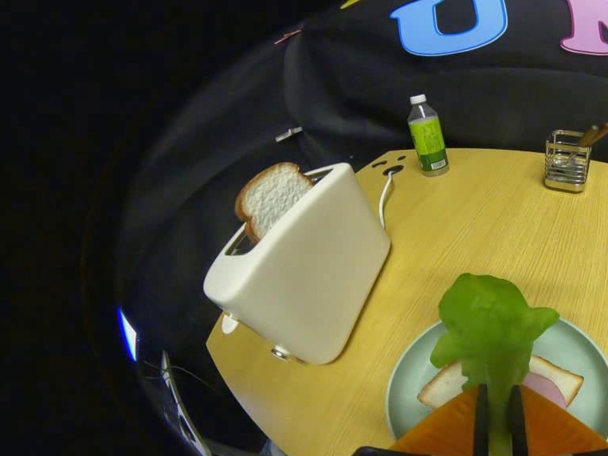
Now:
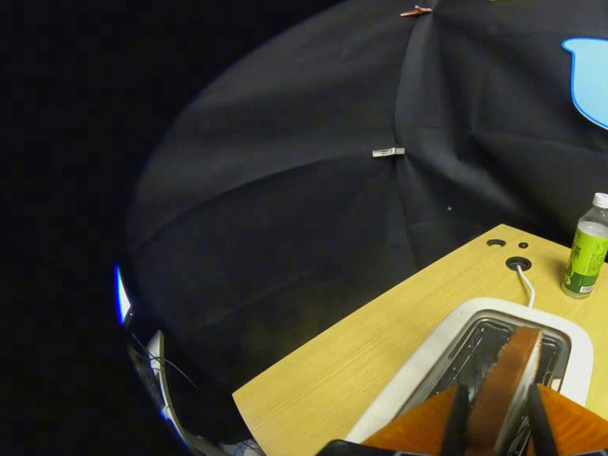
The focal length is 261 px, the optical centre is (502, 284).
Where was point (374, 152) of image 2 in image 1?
[277, 138]
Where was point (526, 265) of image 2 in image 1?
[398, 169]
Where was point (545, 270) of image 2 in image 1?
[413, 167]
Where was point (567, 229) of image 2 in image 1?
hidden
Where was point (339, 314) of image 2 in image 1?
hidden
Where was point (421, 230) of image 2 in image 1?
hidden
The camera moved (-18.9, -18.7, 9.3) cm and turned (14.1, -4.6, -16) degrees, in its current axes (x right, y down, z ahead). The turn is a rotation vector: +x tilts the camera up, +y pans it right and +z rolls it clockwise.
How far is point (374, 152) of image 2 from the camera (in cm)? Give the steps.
Same point in image 1: (277, 138)
Lens distortion: too large to triangulate
Depth by eye ≈ 60.5 cm
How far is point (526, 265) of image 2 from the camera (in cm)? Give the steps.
Same point in image 1: (398, 169)
Lens distortion: too large to triangulate
Depth by eye ≈ 57.2 cm
